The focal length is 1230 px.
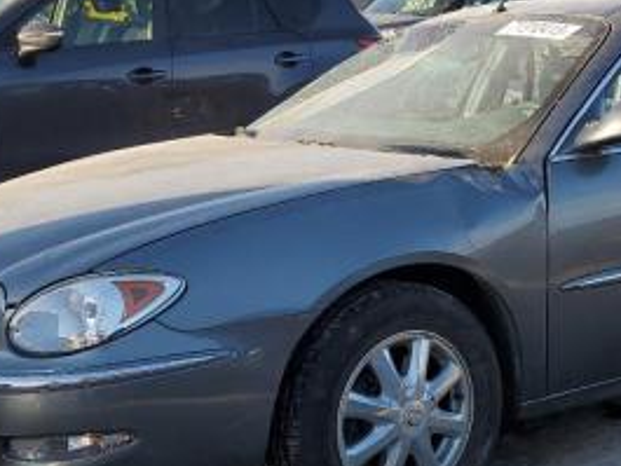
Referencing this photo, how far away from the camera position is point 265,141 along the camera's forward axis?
4370mm

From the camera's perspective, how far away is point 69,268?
323cm

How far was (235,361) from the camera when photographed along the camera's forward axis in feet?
10.5

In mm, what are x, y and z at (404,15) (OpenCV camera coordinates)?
(986, -2282, 12895)

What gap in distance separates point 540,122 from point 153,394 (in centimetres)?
155

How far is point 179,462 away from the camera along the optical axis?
10.5 ft

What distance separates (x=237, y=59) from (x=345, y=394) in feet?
15.7

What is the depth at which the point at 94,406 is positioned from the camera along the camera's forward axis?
3105 millimetres

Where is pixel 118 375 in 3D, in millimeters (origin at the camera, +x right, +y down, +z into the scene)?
(-470, 354, 3107)

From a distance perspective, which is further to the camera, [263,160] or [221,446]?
[263,160]

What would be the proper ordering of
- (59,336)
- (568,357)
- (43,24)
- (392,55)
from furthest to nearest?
1. (43,24)
2. (392,55)
3. (568,357)
4. (59,336)

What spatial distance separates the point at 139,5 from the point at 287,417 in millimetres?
4890

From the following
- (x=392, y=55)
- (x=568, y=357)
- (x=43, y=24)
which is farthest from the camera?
(x=43, y=24)

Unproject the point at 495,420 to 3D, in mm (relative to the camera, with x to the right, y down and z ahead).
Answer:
(556, 564, 3653)

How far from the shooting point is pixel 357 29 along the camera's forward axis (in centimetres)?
837

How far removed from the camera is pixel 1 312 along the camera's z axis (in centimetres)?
323

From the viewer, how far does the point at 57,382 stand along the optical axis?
309 cm

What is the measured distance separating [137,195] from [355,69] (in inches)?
57.7

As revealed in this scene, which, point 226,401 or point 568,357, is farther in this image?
point 568,357

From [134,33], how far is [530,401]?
4601 mm

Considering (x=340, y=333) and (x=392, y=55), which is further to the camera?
(x=392, y=55)

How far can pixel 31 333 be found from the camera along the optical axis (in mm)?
3177

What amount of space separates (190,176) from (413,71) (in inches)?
43.4
